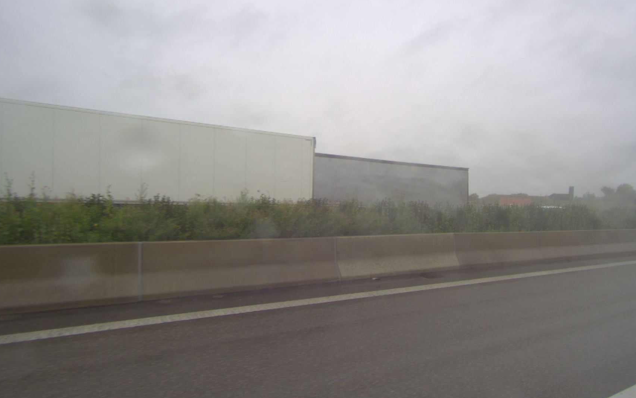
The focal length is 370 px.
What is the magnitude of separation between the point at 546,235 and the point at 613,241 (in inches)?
172

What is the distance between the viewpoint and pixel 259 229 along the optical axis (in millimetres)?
6837

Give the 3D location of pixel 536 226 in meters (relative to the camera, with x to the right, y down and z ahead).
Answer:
(7.04, 0.84, 11.65)

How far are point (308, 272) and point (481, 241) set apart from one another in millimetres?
5192

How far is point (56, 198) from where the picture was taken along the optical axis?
37.4 feet

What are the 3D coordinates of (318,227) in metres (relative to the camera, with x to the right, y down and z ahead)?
(0.01, 0.55, 7.44)

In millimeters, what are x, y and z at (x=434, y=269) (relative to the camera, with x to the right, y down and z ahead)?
(2761, 1610, 8595)

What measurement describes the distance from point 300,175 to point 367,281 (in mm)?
8315

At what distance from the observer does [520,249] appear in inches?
402

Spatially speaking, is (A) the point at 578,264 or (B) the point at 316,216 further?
(A) the point at 578,264

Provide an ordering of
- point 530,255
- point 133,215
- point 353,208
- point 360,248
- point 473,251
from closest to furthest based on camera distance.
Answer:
point 133,215 → point 360,248 → point 353,208 → point 473,251 → point 530,255

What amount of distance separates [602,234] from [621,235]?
3.58ft

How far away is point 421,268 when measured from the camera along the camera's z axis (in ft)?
27.3

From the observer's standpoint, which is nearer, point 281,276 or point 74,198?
point 281,276

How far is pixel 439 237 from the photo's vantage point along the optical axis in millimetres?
8812

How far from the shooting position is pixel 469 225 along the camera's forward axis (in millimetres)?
9941

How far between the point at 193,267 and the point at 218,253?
0.47 metres

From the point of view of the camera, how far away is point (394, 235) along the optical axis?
26.9 feet

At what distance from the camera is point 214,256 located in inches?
245

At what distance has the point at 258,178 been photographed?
1437cm

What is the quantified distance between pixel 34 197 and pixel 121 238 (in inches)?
299

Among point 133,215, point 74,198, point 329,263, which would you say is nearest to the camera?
point 133,215

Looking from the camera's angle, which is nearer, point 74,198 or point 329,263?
point 329,263
